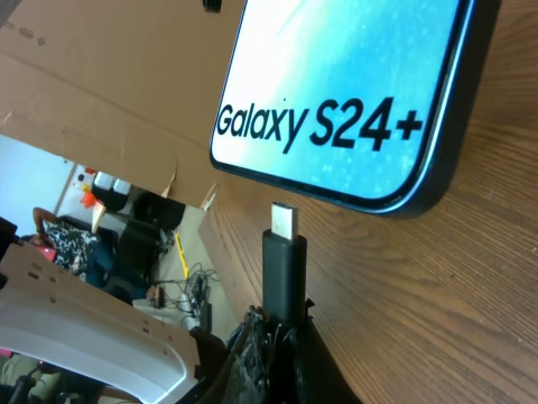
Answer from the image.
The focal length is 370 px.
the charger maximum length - 2.8 centimetres.
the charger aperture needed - 1.1 centimetres.
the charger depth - 8.5 centimetres.
